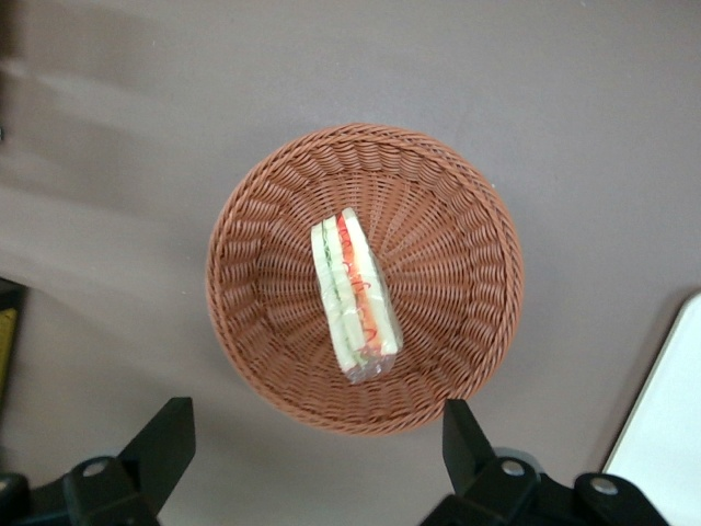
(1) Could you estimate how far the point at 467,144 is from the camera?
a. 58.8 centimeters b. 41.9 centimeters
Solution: b
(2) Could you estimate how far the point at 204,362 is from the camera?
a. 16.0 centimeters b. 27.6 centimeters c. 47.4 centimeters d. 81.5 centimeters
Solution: c
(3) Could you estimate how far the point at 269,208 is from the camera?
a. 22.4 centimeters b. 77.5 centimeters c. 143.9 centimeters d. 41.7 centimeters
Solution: d
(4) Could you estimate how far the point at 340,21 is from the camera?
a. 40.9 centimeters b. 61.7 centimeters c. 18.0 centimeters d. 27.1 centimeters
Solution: a
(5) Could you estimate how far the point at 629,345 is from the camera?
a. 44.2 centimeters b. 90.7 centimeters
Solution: a
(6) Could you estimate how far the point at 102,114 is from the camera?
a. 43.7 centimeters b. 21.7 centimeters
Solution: a
